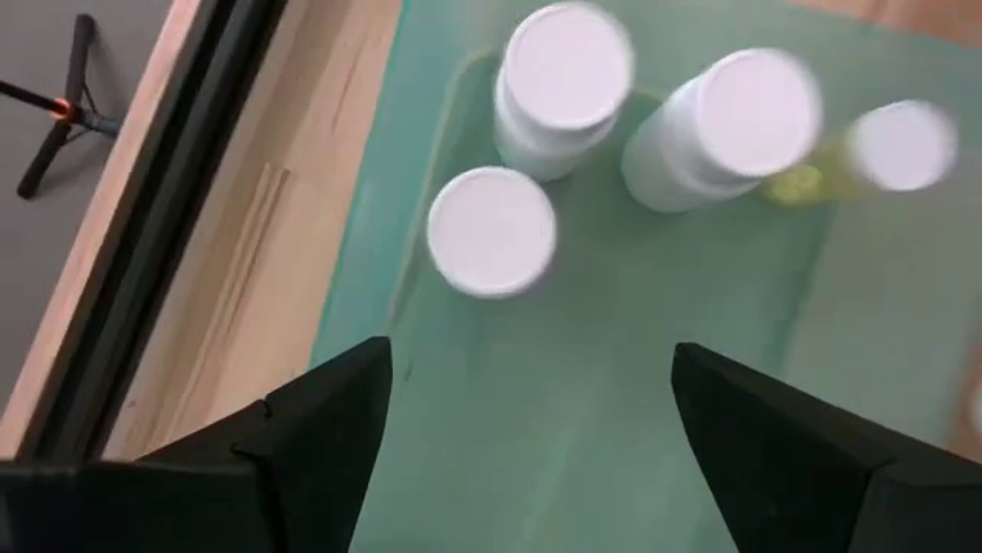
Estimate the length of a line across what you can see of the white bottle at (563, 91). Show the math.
Physical size ≈ 3.6 cm
Edge pixels: (502, 64), (618, 116)
Size in pixels = √((618 - 502)² + (116 - 64)²) = 127 px
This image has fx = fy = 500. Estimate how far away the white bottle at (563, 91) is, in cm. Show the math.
Depth = focal length · physical size / size in pixels = 500 · 3.6 / 127 = 14.2 cm
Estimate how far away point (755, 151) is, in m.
0.139
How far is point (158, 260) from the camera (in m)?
0.204
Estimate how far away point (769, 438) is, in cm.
7.6
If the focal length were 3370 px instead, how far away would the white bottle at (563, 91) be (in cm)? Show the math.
Depth = focal length · physical size / size in pixels = 3370 · 3.6 / 127 = 95.5 cm
